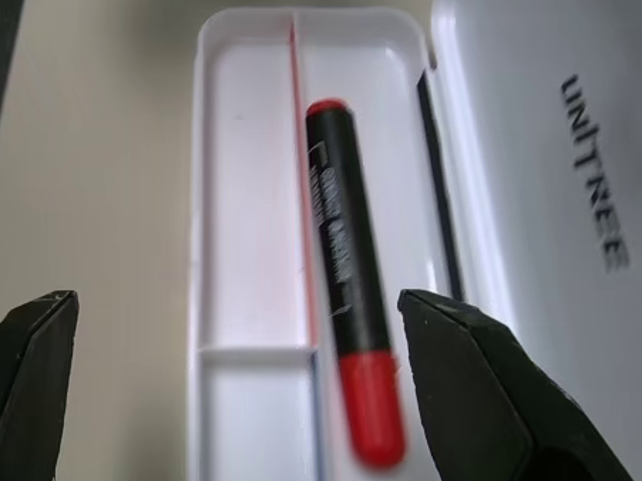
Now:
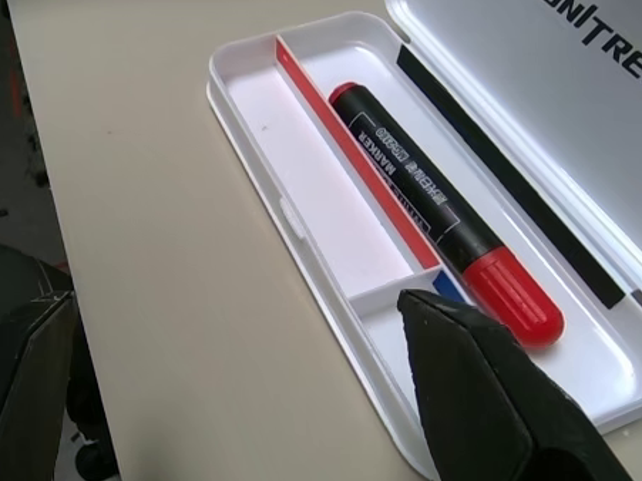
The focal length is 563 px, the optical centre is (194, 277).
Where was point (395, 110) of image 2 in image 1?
[383, 144]
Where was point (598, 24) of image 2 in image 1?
[592, 151]
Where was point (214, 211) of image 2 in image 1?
[139, 197]
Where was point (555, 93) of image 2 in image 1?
[532, 203]
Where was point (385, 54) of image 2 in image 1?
[411, 70]
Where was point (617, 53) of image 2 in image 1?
[595, 196]
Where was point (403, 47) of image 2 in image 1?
[425, 74]
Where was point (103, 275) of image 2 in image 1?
[3, 229]
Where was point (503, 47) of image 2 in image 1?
[511, 122]
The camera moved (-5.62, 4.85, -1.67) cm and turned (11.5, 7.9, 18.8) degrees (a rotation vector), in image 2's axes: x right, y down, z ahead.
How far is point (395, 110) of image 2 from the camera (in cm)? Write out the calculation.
In image 1: (383, 144)
Lens distortion: small
With the camera's turn undone = (383, 144) rotated by (-11.5, -7.9, -18.8) degrees = (265, 222)
Parallax in x = 265 − 395 = -130 px
Pixels from centre = 265 − 194 = 71 px
Depth = (focal length × move right − pixels from centre × move ahead) / parallax = (563 × (-5.62) − 71 × (-1.67)) / (-130) = (-3164.06 − (-118.57)) / (-130) = -3045.49 / (-130) = 23.4 cm
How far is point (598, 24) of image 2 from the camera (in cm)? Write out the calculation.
In image 1: (592, 151)
Lens distortion: small
With the camera's turn undone = (592, 151) rotated by (-11.5, -7.9, -18.8) degrees = (437, 174)
Parallax in x = 437 − 598 = -161 px
Pixels from centre = 437 − 194 = 243 px
Depth = (focal length × move right − pixels from centre × move ahead) / parallax = (563 × (-5.62) − 243 × (-1.67)) / (-161) = (-3164.06 − (-405.81)) / (-161) = -2758.25 / (-161) = 17.1 cm
